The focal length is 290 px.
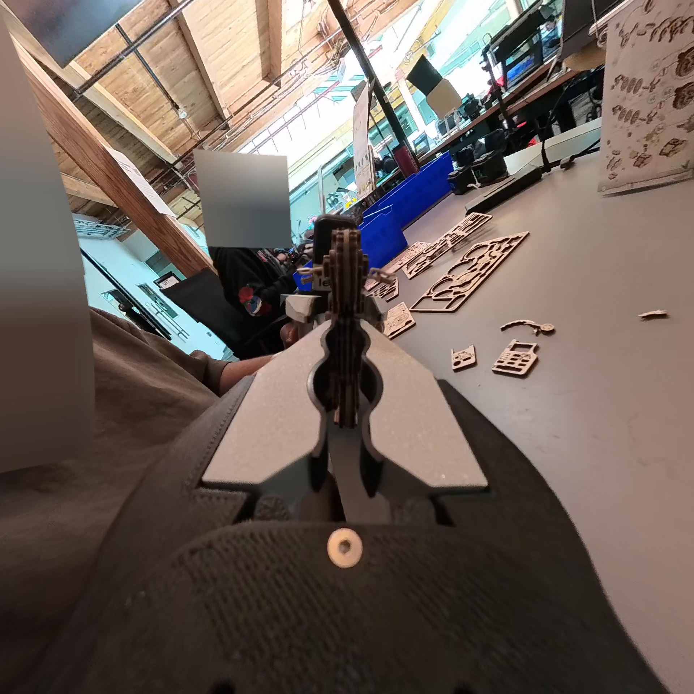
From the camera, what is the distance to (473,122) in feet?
6.957

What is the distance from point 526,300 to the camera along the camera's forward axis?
28.5 cm

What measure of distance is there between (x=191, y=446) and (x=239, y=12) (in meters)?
5.677

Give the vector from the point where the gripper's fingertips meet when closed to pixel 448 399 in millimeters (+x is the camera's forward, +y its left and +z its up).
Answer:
(-66, -30, -30)

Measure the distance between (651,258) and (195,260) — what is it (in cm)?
206.3

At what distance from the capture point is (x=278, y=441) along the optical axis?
0.073 m

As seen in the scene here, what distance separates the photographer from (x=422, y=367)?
0.099 meters

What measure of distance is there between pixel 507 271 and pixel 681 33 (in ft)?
0.742

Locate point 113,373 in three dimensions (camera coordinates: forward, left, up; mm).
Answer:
(250, 201, -23)

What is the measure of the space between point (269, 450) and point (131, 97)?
215.25 inches

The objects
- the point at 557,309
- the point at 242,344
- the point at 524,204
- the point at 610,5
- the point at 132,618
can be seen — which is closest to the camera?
the point at 132,618

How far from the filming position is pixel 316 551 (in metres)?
0.049

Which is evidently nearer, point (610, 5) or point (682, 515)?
point (682, 515)

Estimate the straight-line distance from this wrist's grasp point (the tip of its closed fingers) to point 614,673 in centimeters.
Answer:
13.3

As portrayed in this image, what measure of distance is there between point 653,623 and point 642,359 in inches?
5.32

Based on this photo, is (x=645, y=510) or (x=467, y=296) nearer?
(x=645, y=510)

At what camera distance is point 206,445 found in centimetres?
7.2

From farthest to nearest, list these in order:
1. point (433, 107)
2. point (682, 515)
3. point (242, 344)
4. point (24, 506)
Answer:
point (433, 107) > point (242, 344) > point (24, 506) > point (682, 515)

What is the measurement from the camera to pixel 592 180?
398 millimetres

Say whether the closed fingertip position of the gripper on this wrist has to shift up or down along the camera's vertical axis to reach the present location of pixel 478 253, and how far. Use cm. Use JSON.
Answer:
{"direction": "up", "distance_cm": 12.5}

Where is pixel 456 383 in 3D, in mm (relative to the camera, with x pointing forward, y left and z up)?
(257, -96, -32)

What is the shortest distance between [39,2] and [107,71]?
132.6 cm

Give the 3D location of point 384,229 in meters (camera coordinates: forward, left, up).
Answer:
(0.694, -0.089, 0.279)

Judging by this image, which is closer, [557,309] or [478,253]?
[557,309]

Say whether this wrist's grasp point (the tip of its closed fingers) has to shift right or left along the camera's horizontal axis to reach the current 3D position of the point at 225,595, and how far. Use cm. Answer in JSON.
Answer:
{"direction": "left", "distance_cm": 1.9}

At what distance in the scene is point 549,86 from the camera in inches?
62.00

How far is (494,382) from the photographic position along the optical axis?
0.232 meters
